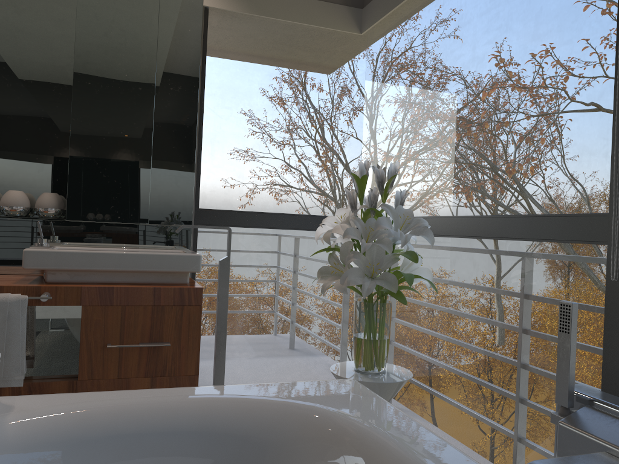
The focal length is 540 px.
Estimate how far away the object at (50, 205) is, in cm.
273.8
